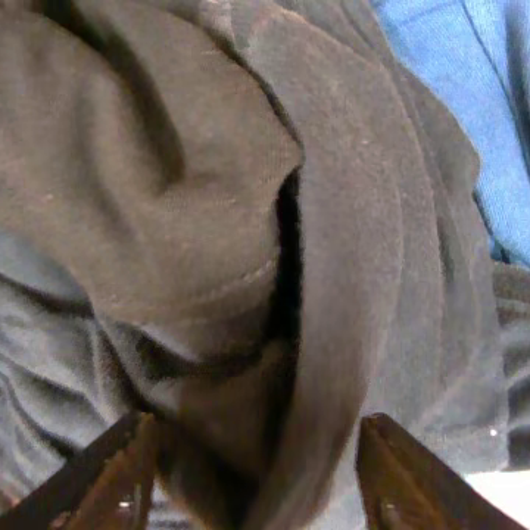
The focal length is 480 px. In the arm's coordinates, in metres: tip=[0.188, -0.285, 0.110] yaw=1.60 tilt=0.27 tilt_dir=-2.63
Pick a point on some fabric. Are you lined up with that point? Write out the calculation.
Fabric: at (483, 49)
Spot straight below the gripper: (259, 414)
Error right in the image ≈ 0.067 m
Error up in the image ≈ 0.094 m
Image right, in the arm's axes = (cos(yaw), sin(yaw)) = (cos(1.60), sin(1.60)) = (-0.029, 1.000)
Image up, in the arm's axes = (-sin(yaw), cos(yaw)) = (-1.000, -0.029)
Move = error right × image right + error up × image up = 0.067 × (-0.029, 1.000) + 0.094 × (-1.000, -0.029) = (-0.096, 0.064) m
Goal = tip + move = (0.188, -0.285) + (-0.096, 0.064) = (0.092, -0.221) m
Length of the move = √((-0.096)² + 0.064²) = 0.115 m
Lined up (within 0.02 m)? 0.115 ≥ 0.02, so no
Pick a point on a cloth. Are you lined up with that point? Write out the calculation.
Cloth: at (64, 215)
Spot straight below the gripper: (259, 414)
Error right in the image ≈ -0.045 m
Error up in the image ≈ 0.042 m
Image right, in the arm's axes = (cos(yaw), sin(yaw)) = (cos(1.60), sin(1.60)) = (-0.029, 1.000)
Image up, in the arm's axes = (-sin(yaw), cos(yaw)) = (-1.000, -0.029)
Move = error right × image right + error up × image up = -0.045 × (-0.029, 1.000) + 0.042 × (-1.000, -0.029) = (-0.041, -0.046) m
Goal = tip + move = (0.188, -0.285) + (-0.041, -0.046) = (0.147, -0.331) m
Length of the move = √((-0.041)² + (-0.046)²) = 0.062 m
Lined up (within 0.02 m)? 0.062 ≥ 0.02, so no
